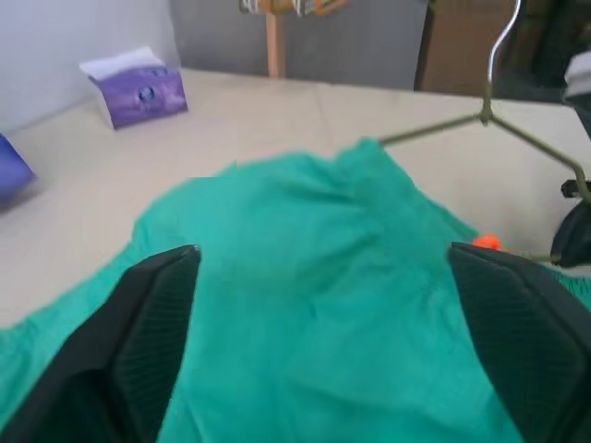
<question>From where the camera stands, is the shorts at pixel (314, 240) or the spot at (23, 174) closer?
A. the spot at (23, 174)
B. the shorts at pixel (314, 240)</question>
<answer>B</answer>
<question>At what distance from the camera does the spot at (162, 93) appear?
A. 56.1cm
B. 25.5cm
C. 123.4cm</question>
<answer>A</answer>
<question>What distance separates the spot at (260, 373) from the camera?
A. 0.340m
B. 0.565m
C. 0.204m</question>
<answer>C</answer>
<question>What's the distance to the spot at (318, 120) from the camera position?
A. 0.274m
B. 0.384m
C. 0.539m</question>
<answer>C</answer>
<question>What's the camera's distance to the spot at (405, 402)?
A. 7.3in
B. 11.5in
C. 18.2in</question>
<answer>A</answer>
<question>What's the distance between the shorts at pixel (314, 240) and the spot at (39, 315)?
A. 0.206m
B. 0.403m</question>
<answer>A</answer>
